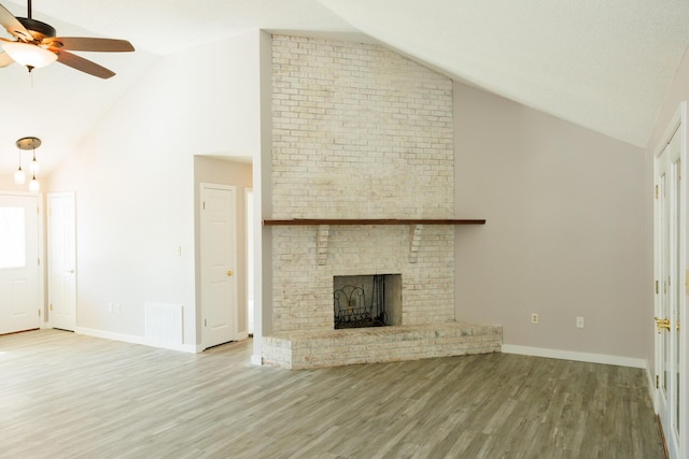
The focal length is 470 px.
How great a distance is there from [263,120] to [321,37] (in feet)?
4.07

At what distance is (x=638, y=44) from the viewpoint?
210 centimetres

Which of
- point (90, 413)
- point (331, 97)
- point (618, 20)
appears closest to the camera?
point (618, 20)

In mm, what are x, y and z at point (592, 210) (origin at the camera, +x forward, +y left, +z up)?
(5312, -2800, 219)

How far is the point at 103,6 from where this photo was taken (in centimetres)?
466

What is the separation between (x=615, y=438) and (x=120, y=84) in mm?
6662

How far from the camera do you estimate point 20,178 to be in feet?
20.3

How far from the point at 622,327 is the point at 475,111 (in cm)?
303

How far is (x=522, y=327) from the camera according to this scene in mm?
5695

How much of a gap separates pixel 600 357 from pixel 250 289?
6.28 metres

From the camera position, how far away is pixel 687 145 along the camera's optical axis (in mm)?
2203

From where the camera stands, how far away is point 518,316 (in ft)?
18.7

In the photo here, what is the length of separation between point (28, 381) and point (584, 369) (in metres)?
5.84

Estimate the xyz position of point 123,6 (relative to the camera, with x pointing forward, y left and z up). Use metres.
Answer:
(4.68, 2.20, 2.22)

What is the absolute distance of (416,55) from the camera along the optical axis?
5340 mm

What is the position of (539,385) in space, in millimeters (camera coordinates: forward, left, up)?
(4566, -1895, -1514)

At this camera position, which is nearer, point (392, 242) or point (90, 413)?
point (90, 413)

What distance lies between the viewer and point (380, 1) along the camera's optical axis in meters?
3.55

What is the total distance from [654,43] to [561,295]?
3.95m

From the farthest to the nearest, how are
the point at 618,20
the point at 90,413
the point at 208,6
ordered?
1. the point at 208,6
2. the point at 90,413
3. the point at 618,20

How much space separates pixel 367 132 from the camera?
19.0 feet

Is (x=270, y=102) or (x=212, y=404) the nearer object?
(x=212, y=404)

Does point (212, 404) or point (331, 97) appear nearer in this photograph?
point (212, 404)
